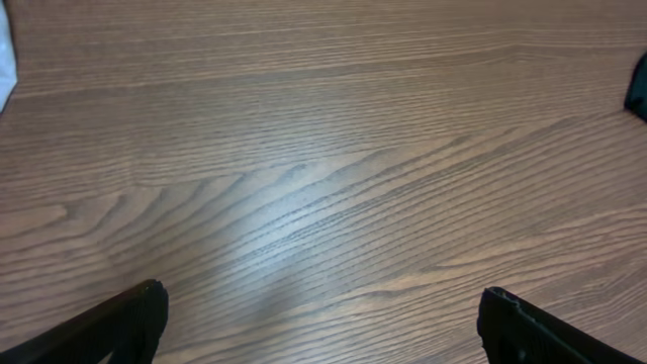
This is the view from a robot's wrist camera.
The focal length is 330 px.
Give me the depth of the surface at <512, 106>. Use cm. Maybe 38 cm.
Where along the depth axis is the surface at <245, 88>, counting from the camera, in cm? The surface at <245, 88> sits about 30 cm away.
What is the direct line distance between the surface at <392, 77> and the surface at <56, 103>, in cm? They're about 30 cm apart.
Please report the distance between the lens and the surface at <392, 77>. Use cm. Maybe 35 cm.
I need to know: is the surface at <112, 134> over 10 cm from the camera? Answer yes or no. Yes.
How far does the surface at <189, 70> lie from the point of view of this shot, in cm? 29 cm from the camera.
